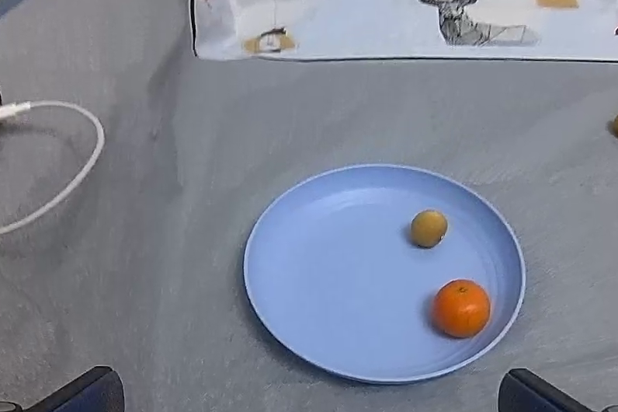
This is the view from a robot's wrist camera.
If the plate located at (338,280) were set centered on the orange located at (463,305), would some of the orange located at (463,305) still show around it when seen from above?
[A] yes
[B] no
[B]
Does the orange located at (463,305) need a smaller clear spot on the shelf than the plate located at (338,280) before the robot sets it down?
[A] yes
[B] no
[A]
If you stood in front of the camera, facing it, which way, left or right, would you turn your head to look straight at the orange located at (463,305)?
[A] left
[B] right
[A]
